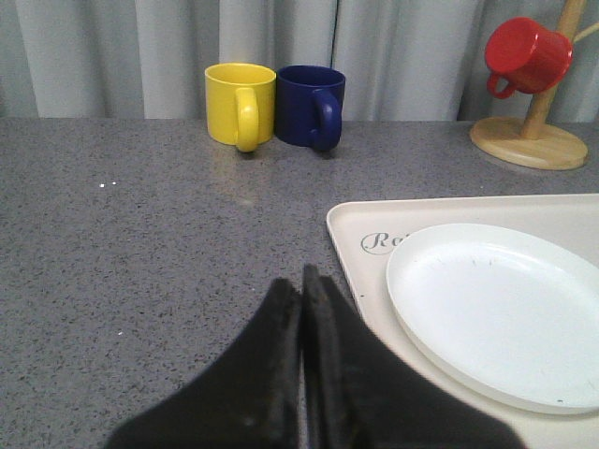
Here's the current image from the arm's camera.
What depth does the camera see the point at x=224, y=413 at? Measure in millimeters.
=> Approximately 60mm.
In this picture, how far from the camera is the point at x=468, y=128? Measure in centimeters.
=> Its depth is about 67.3cm.
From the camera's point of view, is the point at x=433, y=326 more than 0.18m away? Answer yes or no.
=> Yes.
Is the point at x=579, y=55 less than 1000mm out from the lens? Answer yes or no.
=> Yes.
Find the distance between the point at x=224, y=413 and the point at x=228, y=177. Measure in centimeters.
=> That's roughly 45.6cm.
